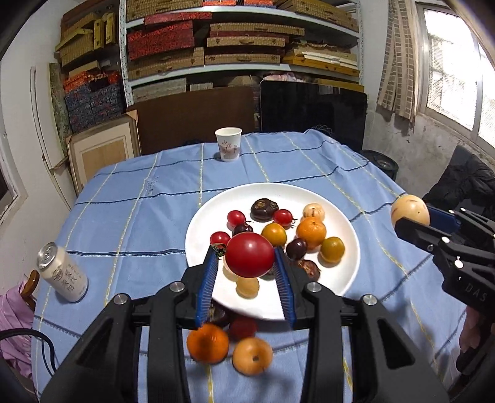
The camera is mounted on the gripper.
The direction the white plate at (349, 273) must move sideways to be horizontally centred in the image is left.
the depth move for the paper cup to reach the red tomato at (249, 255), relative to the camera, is closer
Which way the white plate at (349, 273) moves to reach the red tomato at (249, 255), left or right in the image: left.
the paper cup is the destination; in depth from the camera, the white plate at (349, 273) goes farther
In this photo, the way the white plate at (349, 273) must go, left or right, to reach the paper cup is left.
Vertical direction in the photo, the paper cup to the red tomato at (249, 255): down.
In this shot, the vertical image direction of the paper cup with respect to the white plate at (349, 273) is up.
